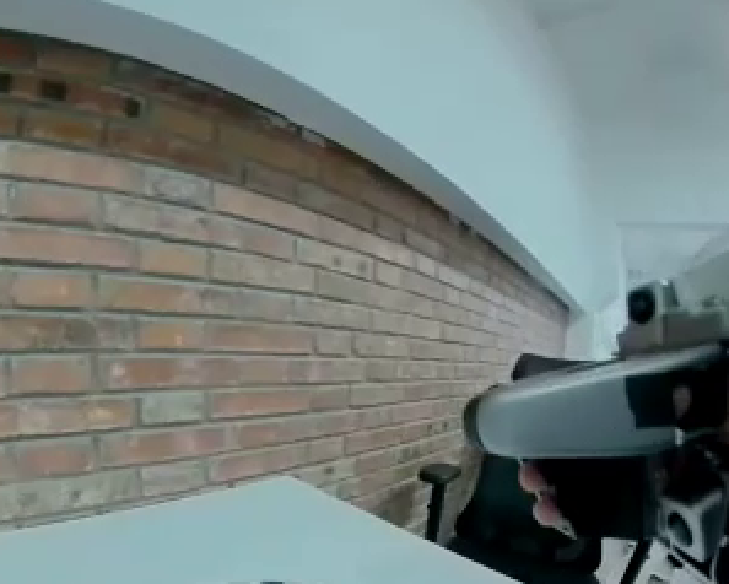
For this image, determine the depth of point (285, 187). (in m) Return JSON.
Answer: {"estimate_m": 0.729}
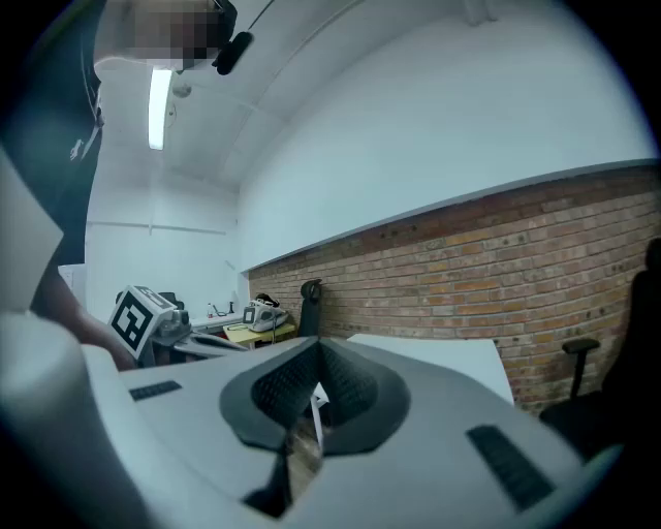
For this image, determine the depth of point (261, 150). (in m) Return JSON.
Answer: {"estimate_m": 1.933}
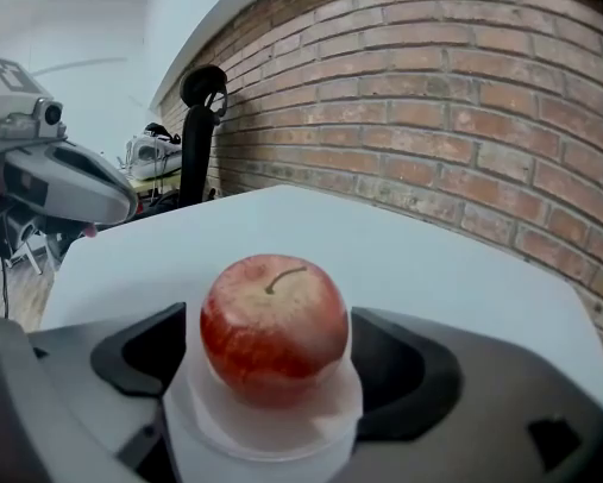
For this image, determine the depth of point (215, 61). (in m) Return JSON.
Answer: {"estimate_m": 0.547}
